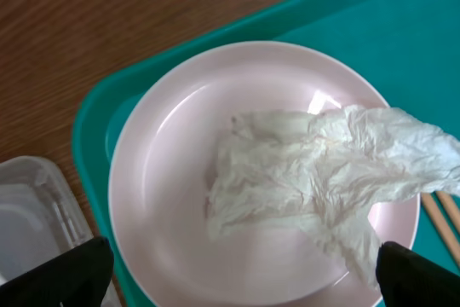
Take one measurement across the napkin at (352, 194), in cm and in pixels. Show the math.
True span ≈ 9.8 cm
Endpoints: (334, 256), (378, 108)
Span in the image = √((378 - 334)² + (256 - 108)²) = 154 px
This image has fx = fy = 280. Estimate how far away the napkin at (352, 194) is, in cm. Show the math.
Distance = focal length · true span / span in the image = 280 · 9.8 / 154 = 17.8 cm
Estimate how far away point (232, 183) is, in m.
0.190
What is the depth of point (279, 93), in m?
0.184
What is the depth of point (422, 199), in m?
0.178
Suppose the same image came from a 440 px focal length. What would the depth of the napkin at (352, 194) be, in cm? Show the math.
Distance = focal length · true span / span in the image = 440 · 9.8 / 154 = 28.0 cm
